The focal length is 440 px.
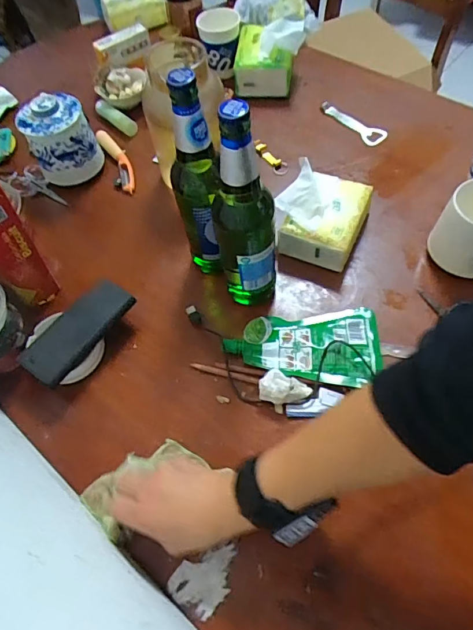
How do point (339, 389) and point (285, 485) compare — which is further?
point (339, 389)

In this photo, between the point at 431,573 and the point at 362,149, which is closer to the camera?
the point at 431,573

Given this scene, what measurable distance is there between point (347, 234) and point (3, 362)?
1.505 ft

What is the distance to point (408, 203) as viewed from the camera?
0.660m

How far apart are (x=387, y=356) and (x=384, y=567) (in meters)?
0.227

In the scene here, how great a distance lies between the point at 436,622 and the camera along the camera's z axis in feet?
1.330

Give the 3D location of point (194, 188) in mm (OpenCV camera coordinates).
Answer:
(-45, -137, 477)

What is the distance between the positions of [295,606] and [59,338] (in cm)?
38.7

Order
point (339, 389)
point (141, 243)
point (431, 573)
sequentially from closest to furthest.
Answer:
point (431, 573), point (339, 389), point (141, 243)

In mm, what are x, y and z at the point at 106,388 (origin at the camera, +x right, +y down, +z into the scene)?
(-162, 92, 549)

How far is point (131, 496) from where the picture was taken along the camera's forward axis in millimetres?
416

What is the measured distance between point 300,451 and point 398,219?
0.426m

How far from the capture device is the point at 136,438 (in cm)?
51.8

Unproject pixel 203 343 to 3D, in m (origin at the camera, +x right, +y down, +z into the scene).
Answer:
(-0.042, 0.036, 0.560)

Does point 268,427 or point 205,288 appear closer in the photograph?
point 268,427

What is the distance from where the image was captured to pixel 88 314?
0.550 meters

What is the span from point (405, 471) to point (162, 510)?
0.219 metres

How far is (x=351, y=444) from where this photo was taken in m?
0.338

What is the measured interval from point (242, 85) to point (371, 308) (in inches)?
18.47

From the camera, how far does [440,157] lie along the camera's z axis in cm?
69.9

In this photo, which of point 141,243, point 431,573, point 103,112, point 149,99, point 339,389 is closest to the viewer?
point 431,573

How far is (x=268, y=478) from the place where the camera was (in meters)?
0.369

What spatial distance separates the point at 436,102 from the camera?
2.411 ft
